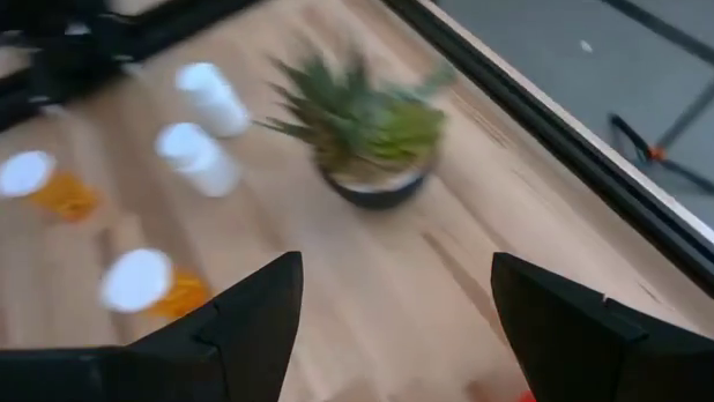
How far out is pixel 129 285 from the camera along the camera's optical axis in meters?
0.266

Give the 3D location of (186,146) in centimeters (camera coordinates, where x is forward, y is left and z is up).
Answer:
(31.3, 14.1, 4.5)

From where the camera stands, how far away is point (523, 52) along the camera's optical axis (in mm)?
1503

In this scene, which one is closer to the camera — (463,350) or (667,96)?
(463,350)

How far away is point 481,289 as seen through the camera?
28.5 centimetres

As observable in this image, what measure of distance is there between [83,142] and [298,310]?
0.460 m

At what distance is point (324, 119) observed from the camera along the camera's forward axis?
0.265 m

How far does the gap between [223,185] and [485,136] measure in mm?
252

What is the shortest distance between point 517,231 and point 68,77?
21.01 inches

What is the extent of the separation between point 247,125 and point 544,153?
0.298 m

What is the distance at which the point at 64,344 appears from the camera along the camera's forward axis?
0.325 m

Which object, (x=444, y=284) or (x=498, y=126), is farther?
(x=498, y=126)

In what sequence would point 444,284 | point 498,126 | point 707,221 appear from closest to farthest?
point 444,284, point 498,126, point 707,221

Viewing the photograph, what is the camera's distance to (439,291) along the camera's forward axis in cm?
29.0

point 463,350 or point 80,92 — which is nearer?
point 463,350

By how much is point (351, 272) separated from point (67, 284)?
0.268m

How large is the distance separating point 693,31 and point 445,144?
172.2cm

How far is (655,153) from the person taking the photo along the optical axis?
1.164 m

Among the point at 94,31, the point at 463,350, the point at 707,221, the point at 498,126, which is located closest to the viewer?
the point at 463,350

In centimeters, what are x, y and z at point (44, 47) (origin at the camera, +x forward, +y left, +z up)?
(42.8, 35.2, 17.3)

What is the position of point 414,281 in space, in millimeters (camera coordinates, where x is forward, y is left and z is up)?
(297, -46, -64)

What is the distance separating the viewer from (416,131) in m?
0.269

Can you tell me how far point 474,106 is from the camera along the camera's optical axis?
1.196 ft
